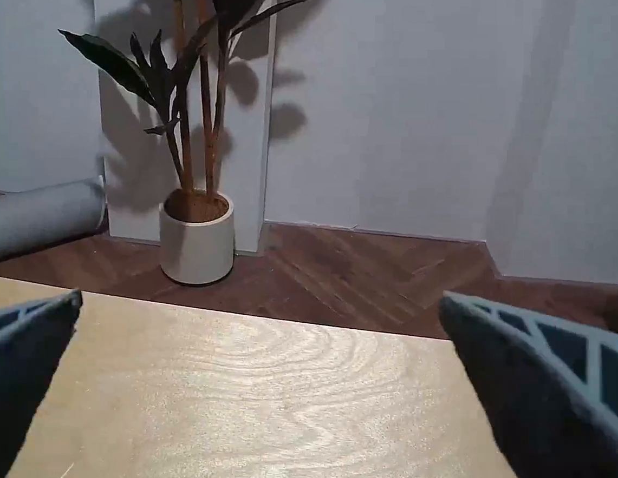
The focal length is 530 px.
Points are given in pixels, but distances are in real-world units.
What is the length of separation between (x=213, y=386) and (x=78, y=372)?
82 millimetres

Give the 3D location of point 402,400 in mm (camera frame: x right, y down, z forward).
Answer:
(56, 97, 326)

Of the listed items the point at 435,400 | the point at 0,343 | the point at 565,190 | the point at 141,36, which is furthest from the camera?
the point at 565,190

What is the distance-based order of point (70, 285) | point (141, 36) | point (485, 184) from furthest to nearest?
point (485, 184)
point (70, 285)
point (141, 36)

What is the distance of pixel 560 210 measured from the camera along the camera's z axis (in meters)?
1.63

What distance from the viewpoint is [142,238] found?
171.7cm

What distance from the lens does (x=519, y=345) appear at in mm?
87

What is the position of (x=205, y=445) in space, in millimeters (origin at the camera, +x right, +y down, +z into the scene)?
(-54, 111, 286)

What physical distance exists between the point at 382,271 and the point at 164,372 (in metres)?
1.41

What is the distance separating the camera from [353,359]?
348 millimetres

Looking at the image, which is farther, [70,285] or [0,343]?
[70,285]

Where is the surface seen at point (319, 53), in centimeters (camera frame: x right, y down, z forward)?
(4.1, -56.5, 156.9)

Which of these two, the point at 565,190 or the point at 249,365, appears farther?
the point at 565,190

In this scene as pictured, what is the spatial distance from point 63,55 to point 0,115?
1.154 feet

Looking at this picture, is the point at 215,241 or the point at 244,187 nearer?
the point at 215,241

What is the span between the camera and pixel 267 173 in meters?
1.80

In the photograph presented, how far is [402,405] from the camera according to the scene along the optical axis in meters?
0.32

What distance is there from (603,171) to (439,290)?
60.7 cm

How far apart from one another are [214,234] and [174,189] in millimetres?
258

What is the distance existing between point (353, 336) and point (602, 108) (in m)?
1.42

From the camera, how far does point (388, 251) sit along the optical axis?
5.877 feet

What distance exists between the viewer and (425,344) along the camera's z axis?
367mm

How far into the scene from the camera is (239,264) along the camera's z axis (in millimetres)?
1651
